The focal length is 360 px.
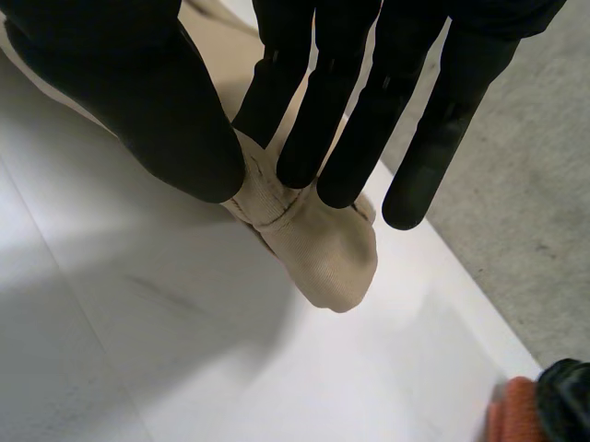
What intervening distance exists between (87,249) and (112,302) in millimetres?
27

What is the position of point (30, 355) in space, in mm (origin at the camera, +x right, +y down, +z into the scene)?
(-91, 48, 126)

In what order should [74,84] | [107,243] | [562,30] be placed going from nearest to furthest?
[74,84] → [107,243] → [562,30]

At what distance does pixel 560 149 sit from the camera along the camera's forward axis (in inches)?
19.47

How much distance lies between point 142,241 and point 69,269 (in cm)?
3.7

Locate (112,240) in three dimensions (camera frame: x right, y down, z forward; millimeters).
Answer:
(-85, 11, 171)

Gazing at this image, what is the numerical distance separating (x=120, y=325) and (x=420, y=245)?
0.421 metres

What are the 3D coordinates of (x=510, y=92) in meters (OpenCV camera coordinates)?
(0.311, -0.179, 0.513)

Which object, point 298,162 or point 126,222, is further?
point 126,222

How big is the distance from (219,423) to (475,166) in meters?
0.530

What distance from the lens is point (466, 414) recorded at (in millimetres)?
296

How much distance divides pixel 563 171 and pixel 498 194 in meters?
0.085

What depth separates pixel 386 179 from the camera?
58.2 centimetres

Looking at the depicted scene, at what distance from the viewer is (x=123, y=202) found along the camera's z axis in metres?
0.189

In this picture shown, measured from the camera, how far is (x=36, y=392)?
12.1 cm

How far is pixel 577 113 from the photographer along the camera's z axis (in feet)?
1.572

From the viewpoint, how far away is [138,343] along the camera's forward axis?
0.500ft

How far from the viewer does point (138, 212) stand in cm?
19.2

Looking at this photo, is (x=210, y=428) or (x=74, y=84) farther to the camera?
(x=210, y=428)

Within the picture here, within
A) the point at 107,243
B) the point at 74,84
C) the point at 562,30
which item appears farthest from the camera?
the point at 562,30

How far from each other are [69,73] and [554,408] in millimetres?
349

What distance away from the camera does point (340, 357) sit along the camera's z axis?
23.4 centimetres

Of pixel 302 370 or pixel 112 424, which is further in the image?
pixel 302 370
